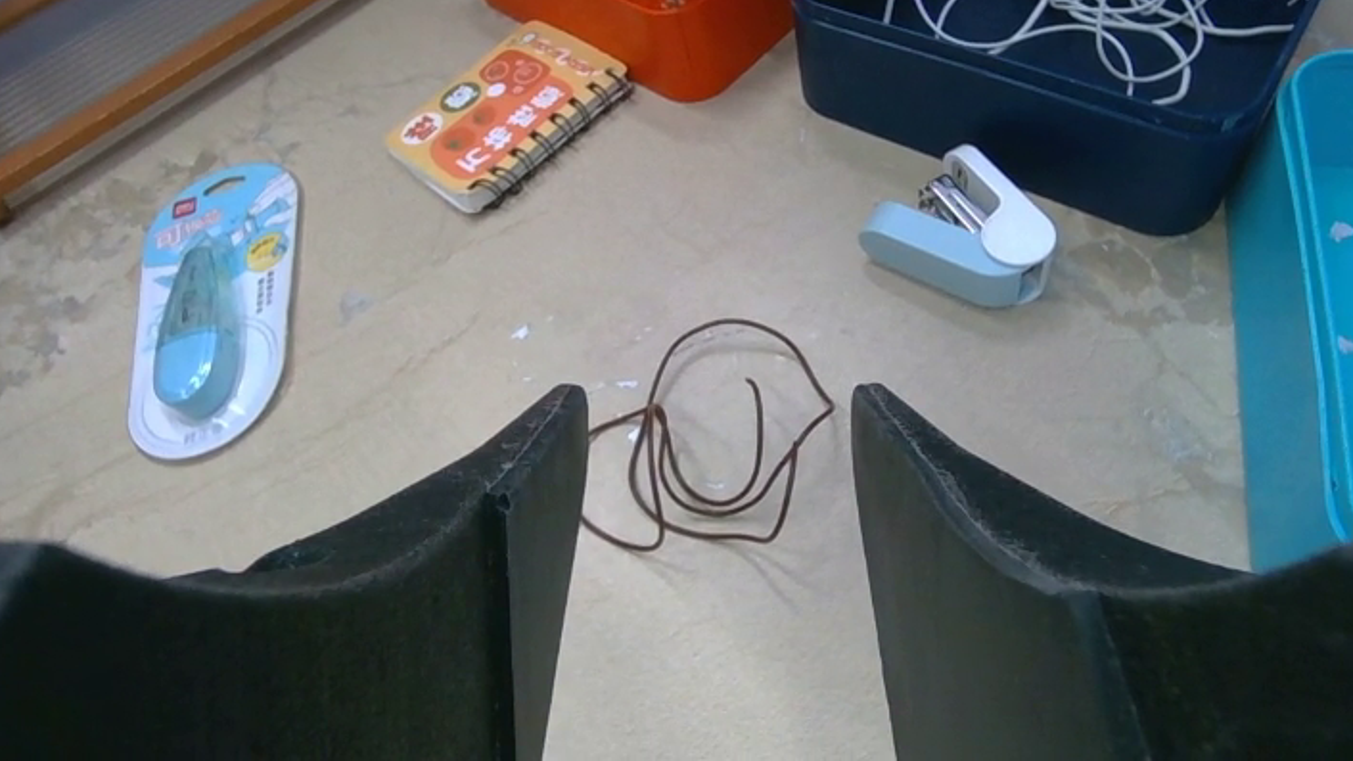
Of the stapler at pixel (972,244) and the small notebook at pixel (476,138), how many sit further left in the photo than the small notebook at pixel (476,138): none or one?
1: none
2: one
1
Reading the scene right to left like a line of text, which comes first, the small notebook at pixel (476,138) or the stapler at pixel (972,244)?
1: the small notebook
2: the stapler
2
